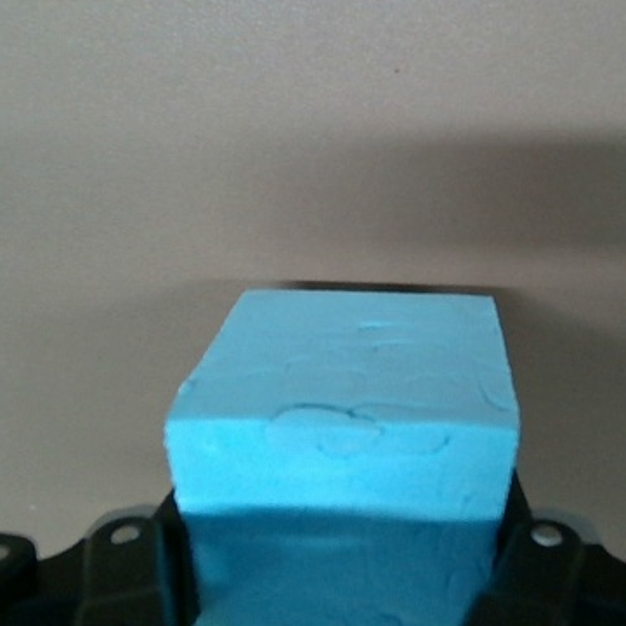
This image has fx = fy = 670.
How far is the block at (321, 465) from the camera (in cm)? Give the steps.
Actual size: about 5.9 cm
Opposite edges: (170, 465), (514, 465)
Size in pixels = 514 - 170 = 344 px
Depth = focal length * actual size / size in pixels = 670 * 5.9 / 344 = 11.5 cm
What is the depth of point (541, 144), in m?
0.179
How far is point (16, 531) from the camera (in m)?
0.226
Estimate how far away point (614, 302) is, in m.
0.187
